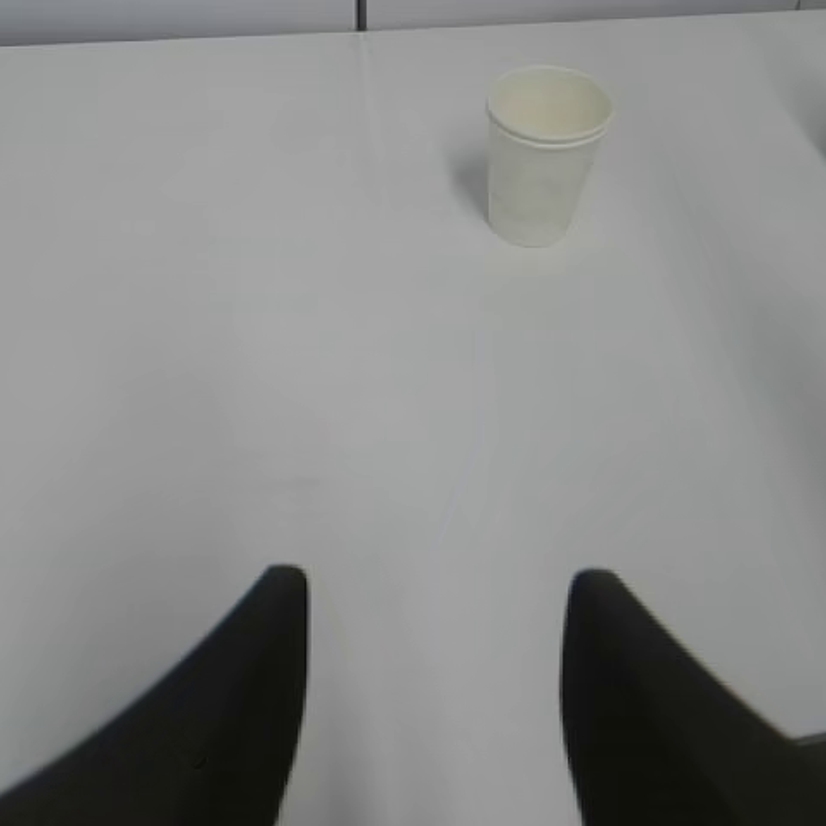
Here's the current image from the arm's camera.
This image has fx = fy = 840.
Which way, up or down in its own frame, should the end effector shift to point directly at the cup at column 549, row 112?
up
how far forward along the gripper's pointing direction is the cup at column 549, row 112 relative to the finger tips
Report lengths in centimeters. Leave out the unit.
43.1
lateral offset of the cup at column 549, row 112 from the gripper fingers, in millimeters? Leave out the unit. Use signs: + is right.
+67
